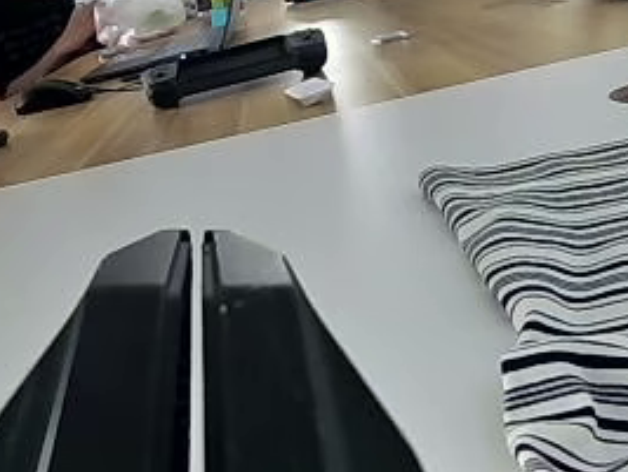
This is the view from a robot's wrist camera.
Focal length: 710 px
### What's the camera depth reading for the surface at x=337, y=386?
I'd estimate 7cm.

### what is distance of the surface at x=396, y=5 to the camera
It's roughly 113cm from the lens.

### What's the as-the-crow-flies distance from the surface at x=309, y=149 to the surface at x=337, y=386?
approx 44cm

